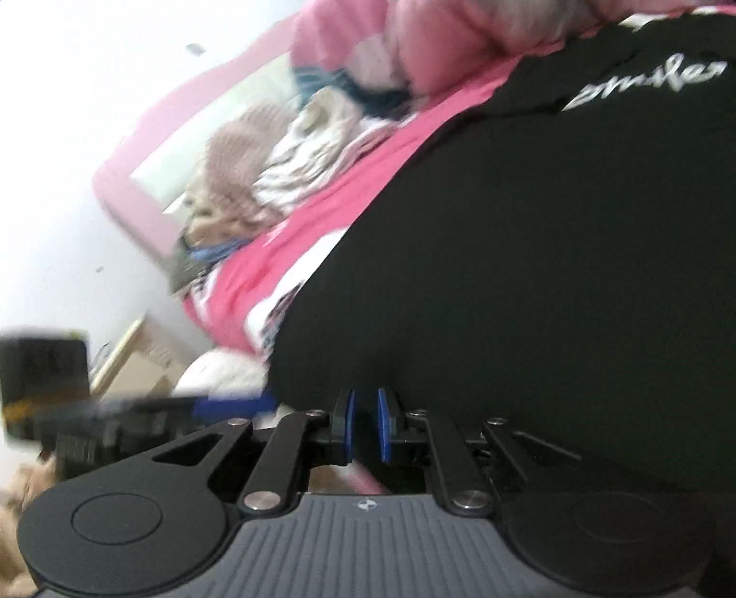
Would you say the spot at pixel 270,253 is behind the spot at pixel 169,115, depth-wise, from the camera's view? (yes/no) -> no
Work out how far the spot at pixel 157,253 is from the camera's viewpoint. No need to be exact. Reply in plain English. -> 105 cm from the camera.
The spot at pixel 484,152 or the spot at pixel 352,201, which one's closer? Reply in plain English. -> It looks like the spot at pixel 484,152 is nearer.
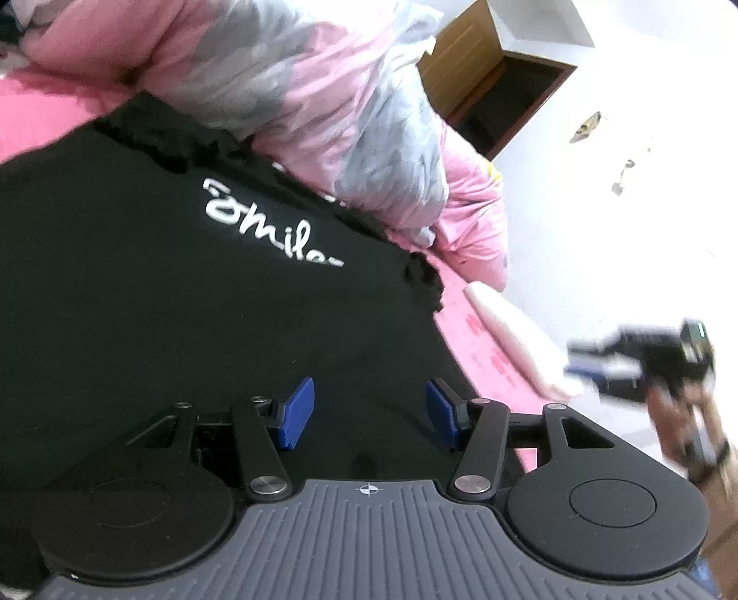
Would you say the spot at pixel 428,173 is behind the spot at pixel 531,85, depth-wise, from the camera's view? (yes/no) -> no
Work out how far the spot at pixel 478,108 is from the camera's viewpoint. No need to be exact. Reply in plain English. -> 237 cm from the camera.
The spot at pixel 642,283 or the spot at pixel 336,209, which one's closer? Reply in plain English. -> It looks like the spot at pixel 336,209 is nearer.
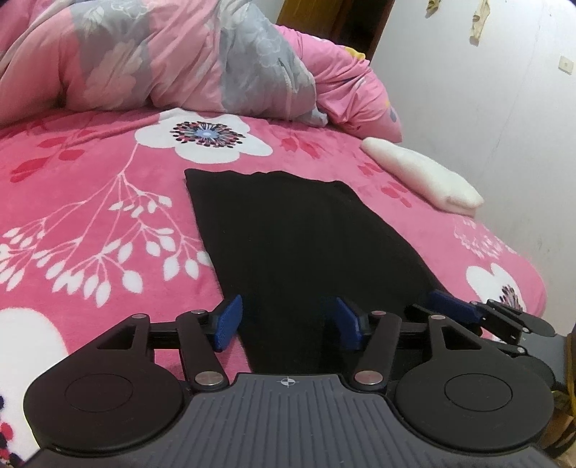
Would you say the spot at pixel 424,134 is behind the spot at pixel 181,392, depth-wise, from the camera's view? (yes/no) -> yes
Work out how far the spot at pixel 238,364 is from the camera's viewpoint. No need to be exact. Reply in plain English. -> 14 cm from the camera.
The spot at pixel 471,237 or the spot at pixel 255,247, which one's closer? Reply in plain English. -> It looks like the spot at pixel 255,247 is nearer.
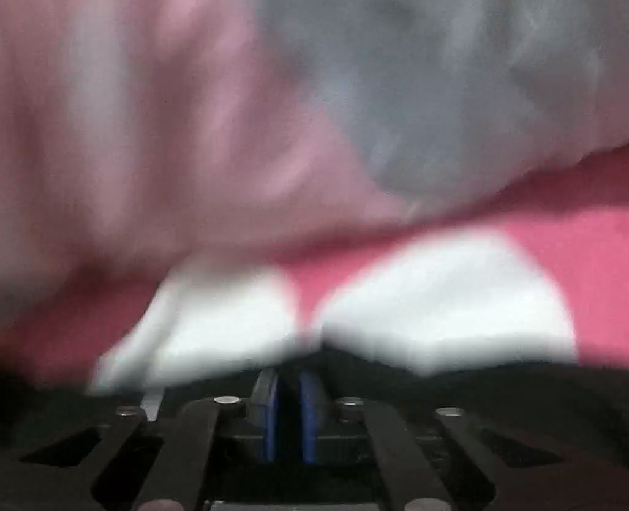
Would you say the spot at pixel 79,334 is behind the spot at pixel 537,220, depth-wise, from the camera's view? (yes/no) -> yes
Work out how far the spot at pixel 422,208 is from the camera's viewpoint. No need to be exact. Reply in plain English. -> 14 cm from the camera.
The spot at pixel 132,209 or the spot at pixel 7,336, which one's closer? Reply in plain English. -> It looks like the spot at pixel 132,209 is nearer.
